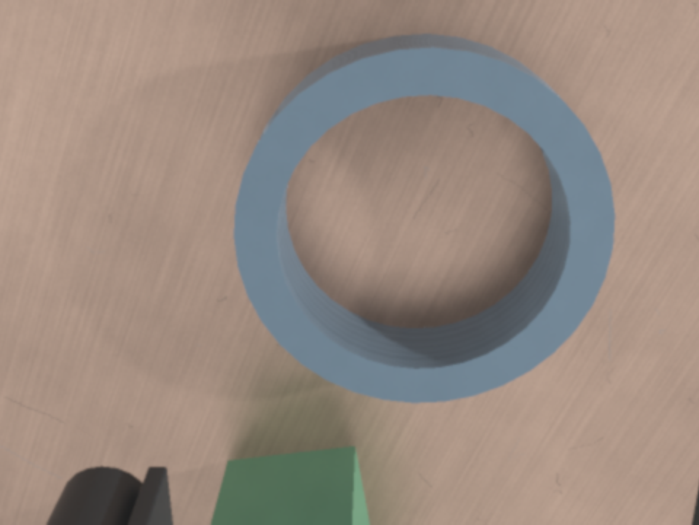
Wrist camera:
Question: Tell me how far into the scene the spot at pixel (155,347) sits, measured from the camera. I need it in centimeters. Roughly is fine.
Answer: Around 26 centimeters.

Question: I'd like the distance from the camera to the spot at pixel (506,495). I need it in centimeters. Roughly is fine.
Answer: It's roughly 27 centimeters from the lens.

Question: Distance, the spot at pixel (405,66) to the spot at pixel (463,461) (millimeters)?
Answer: ~136 millimeters

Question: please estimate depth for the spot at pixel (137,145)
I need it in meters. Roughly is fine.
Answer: Its depth is about 0.23 meters.

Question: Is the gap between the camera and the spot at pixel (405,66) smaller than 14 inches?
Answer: Yes

